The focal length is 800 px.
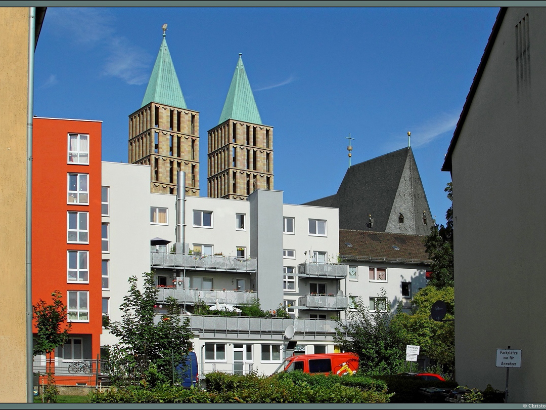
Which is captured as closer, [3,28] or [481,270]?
[3,28]

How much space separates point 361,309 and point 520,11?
14765mm

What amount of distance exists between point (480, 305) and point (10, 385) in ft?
45.8

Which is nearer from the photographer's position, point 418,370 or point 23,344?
point 23,344

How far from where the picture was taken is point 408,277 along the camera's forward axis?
204ft

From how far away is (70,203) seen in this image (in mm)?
43486

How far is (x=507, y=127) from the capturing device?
2087 cm

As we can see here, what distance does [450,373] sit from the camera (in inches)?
1608

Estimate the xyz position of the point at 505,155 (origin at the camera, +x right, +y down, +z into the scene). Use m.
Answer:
(6.09, -1.30, 20.93)

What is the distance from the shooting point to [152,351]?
65.5 feet

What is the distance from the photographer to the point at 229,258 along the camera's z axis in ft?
182

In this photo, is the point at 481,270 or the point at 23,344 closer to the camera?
the point at 23,344

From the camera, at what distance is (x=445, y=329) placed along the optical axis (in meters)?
44.4

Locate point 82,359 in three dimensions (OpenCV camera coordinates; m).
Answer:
(-10.16, 8.22, 42.71)

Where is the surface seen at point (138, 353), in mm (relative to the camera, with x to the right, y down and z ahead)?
(-3359, 3699, 19949)

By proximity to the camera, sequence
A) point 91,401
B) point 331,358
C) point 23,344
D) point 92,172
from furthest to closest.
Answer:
1. point 92,172
2. point 331,358
3. point 91,401
4. point 23,344

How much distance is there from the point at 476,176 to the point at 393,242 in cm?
4228

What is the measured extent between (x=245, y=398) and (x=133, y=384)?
12.3 ft

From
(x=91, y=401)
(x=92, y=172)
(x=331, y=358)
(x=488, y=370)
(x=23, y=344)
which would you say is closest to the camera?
(x=23, y=344)

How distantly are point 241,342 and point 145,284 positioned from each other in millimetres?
25467

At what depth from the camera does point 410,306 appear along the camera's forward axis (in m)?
61.6

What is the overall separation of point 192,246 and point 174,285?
4605mm

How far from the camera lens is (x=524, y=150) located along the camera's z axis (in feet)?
63.8
